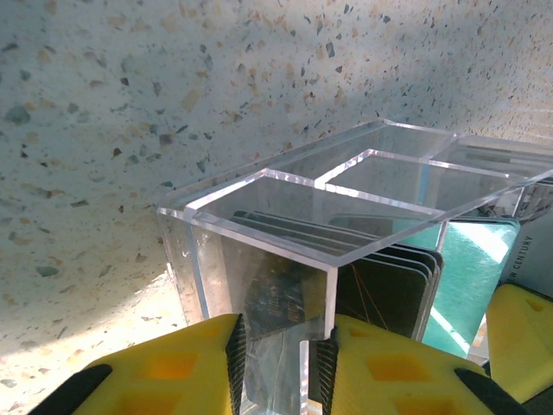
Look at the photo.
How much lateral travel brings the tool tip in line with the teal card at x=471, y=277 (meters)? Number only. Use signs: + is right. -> +0.060
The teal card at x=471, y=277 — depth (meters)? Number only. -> 0.106
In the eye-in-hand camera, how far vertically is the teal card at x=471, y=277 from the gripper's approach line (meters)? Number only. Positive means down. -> -0.005
